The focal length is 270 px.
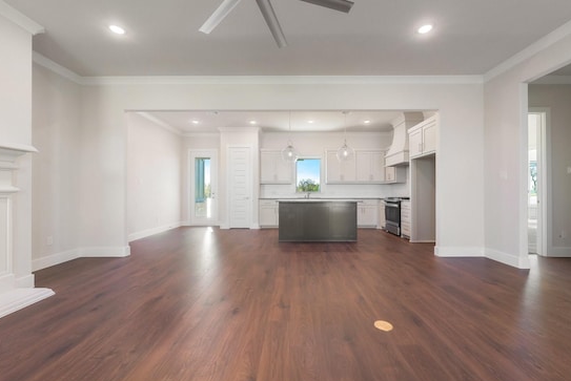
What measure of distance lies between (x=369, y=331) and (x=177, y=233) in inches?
233

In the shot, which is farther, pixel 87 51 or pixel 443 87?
pixel 443 87

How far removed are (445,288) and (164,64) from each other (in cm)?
447

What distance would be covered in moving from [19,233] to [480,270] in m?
5.30

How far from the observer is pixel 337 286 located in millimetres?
2928

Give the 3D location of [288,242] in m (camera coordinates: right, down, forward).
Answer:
(0.07, 1.07, 5.62)

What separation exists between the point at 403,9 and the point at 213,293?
334 cm

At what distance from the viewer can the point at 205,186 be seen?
27.8 feet

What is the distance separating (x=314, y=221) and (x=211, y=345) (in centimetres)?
395

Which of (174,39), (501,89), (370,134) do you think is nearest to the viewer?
(174,39)

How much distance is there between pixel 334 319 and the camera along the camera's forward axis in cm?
215

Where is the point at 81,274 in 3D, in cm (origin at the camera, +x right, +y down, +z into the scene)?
(-246, 101, 344)

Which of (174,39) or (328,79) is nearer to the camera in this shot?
(174,39)

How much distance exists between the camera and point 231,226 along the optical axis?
772cm

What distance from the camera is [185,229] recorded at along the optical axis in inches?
303

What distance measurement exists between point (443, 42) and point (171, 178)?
7.06 m

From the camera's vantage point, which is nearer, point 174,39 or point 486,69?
point 174,39

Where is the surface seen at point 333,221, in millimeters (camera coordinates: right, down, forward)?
(996, 640, 5585)

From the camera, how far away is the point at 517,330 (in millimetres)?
1939

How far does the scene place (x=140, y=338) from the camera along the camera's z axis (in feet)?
6.32

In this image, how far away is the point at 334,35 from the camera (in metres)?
3.03

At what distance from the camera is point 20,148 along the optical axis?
2.74m

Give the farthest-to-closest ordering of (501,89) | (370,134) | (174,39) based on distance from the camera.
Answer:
1. (370,134)
2. (501,89)
3. (174,39)
